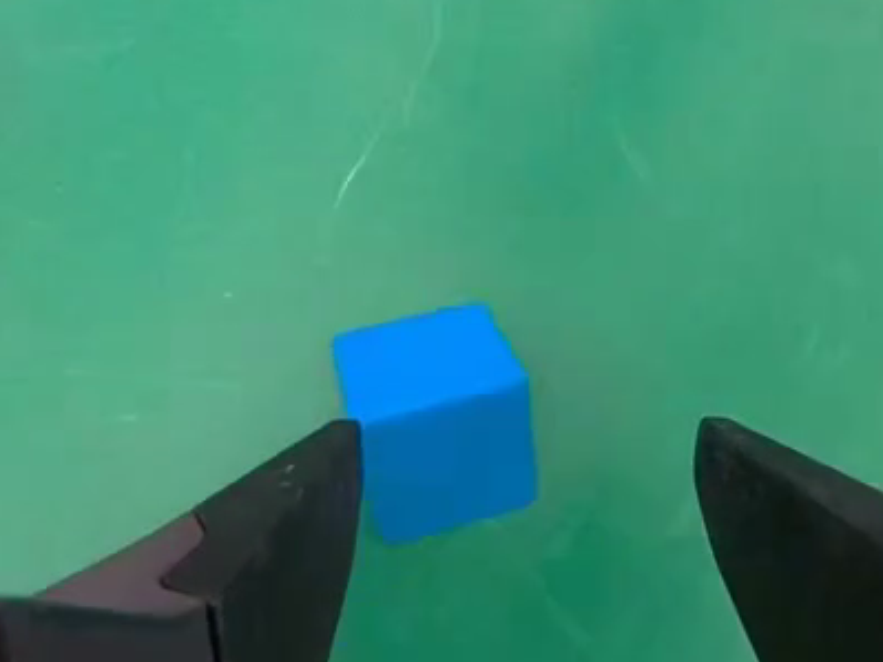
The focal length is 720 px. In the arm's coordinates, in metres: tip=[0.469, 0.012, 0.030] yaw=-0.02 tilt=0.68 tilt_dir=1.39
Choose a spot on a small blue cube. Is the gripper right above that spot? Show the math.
Small blue cube: pixel (437, 421)
Spot straight below the gripper: (510, 475)
Error right in the image ≈ -0.013 m
Error up in the image ≈ 0.007 m
Image right, in the arm's axes = (cos(yaw), sin(yaw)) = (cos(-0.02), sin(-0.02)) = (1.000, -0.020)
Image up, in the arm's axes = (-sin(yaw), cos(yaw)) = (0.020, 1.000)
Move = error right * image right + error up * image up = -0.013 * (1.000, -0.020) + 0.007 * (0.020, 1.000) = (-0.013, 0.007) m
New position = tip + move = (0.469, 0.012) + (-0.013, 0.007) = (0.456, 0.019) m
Length of the move = sqrt((-0.013)^2 + 0.007^2) = 0.015 m
Lined up (within 0.02 m)? 0.015 < 0.02, so yes
